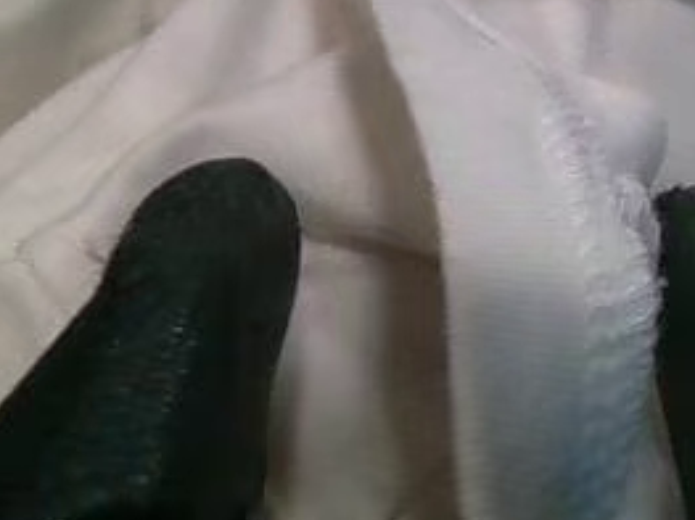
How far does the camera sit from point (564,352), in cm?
7.7 cm
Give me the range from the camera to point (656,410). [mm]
85 mm
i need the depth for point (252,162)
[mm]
101 mm
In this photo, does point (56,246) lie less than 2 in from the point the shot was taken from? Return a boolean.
False
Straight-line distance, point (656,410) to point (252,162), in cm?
4.2 cm
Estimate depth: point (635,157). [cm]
9.7 cm
